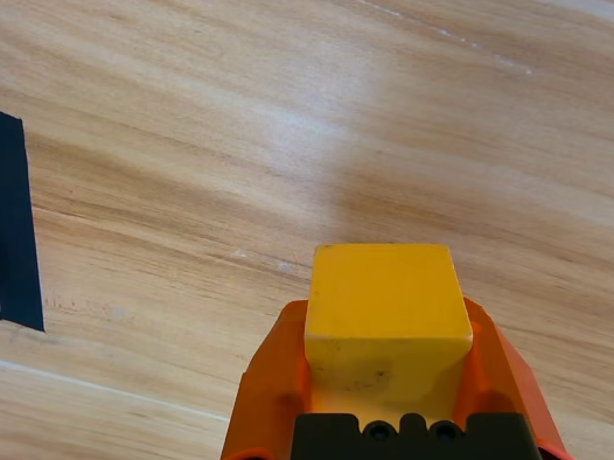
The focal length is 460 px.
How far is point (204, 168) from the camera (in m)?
0.17
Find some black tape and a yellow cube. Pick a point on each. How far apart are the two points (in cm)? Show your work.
Black tape: pixel (14, 299), depth: about 21.0 cm
Yellow cube: pixel (388, 337), depth: about 11.3 cm
Gap across the image: about 16.7 cm
Depth gap = 21.0 - 11.3 = 9.7 cm
Total distance = sqrt(gap across the image^2 + depth gap^2) = sqrt(16.7^2 + 9.7^2) = 19.3 cm
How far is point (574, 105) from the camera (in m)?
0.15
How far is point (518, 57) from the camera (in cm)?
14.3
